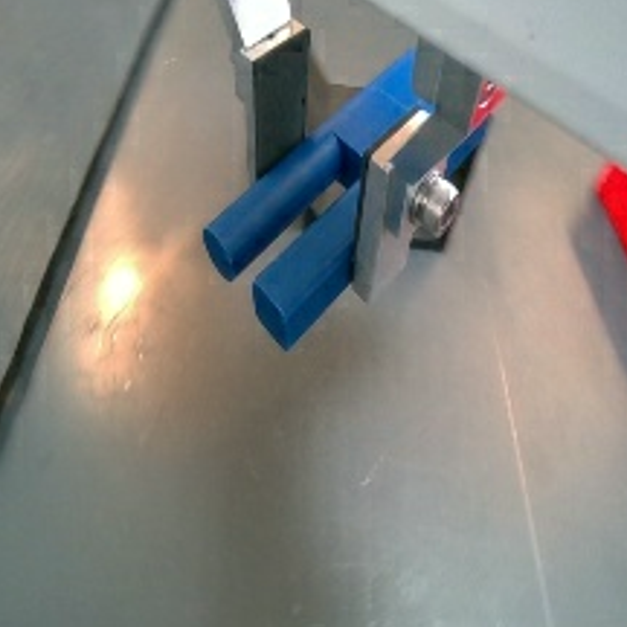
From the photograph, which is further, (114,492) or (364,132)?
(114,492)

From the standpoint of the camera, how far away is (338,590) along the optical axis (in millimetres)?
189

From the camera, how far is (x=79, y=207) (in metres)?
0.273

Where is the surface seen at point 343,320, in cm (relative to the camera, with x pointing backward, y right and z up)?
(-25.5, 1.7, -0.3)

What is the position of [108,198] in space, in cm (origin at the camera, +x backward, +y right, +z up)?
(-27.9, -12.9, 5.4)

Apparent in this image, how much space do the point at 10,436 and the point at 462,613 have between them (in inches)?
8.19

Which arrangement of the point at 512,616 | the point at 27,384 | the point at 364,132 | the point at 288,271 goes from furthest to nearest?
the point at 27,384
the point at 512,616
the point at 364,132
the point at 288,271

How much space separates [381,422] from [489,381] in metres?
0.064

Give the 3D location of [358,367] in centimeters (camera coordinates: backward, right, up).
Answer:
(-24.2, 2.4, -2.1)

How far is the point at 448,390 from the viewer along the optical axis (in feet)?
0.791

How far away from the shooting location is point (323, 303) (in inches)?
5.48

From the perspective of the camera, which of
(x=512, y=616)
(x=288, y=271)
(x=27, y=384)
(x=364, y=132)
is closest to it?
(x=288, y=271)

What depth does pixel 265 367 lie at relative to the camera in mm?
235

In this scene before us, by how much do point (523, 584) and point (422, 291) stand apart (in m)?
0.124

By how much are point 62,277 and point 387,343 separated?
183mm

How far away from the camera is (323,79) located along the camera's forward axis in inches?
13.61

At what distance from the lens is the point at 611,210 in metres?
0.320

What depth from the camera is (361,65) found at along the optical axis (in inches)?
15.11

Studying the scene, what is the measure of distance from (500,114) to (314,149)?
0.272 metres

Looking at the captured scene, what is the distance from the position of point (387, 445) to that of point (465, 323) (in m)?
0.079

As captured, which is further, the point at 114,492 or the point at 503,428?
the point at 503,428

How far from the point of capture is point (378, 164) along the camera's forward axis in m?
0.111

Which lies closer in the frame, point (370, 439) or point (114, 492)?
point (114, 492)
